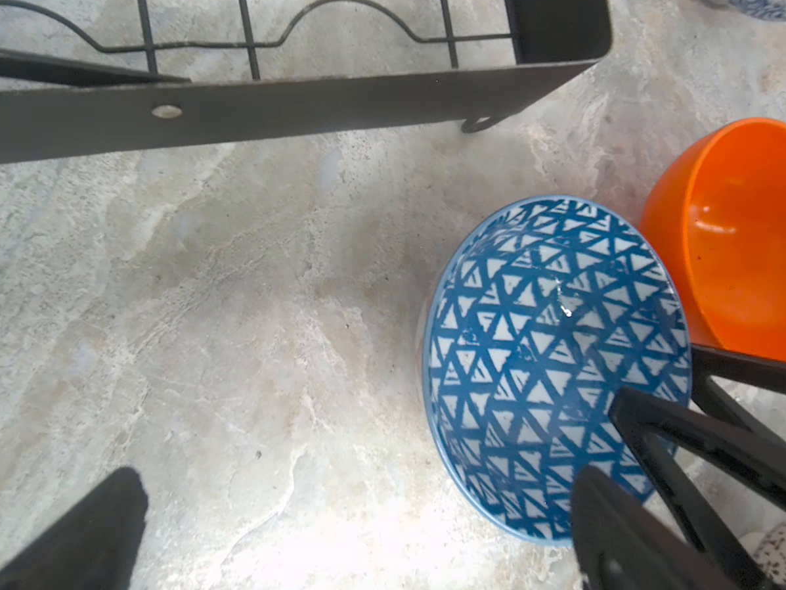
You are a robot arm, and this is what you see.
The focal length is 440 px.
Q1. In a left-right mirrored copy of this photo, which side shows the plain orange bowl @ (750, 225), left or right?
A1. Left.

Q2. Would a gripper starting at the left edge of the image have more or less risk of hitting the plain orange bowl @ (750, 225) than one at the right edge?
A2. Less.

